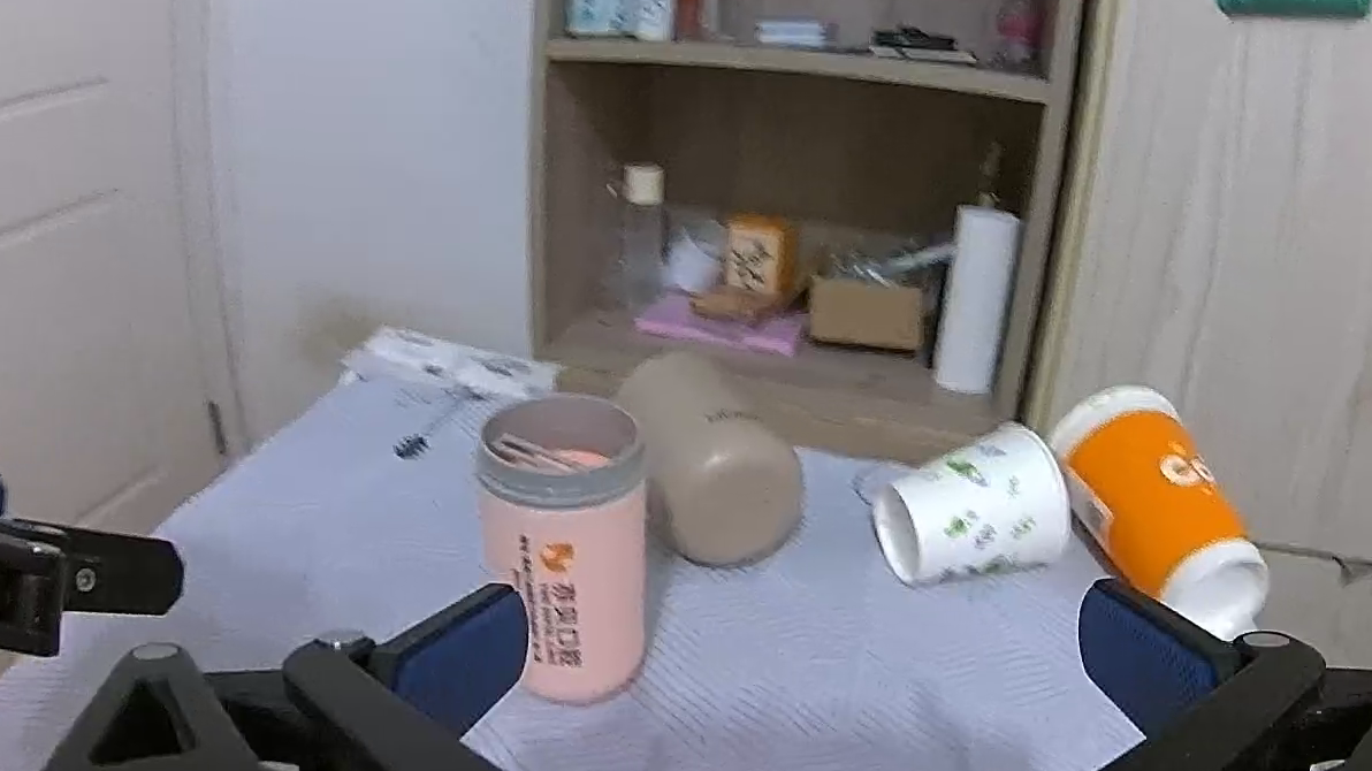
If a depth image from this camera shows near things brighter, would the pink cup at pixel (564, 535) appear darker than the orange cup at pixel (1145, 494)?
Options: no | yes
no
Asked which side of the pink cup at pixel (564, 535) the orange cup at pixel (1145, 494) is on, which answer would be the truth, left or right?
Options: left | right
right
Towing the pink cup at pixel (564, 535) and the orange cup at pixel (1145, 494) away from the lens together, is the pink cup at pixel (564, 535) the trailing one?
Options: yes | no
yes
If a divider were set up midway between the orange cup at pixel (1145, 494) and the pink cup at pixel (564, 535), which compartment would the pink cup at pixel (564, 535) end up in, from the camera's view: left or right?
Options: right | left
left
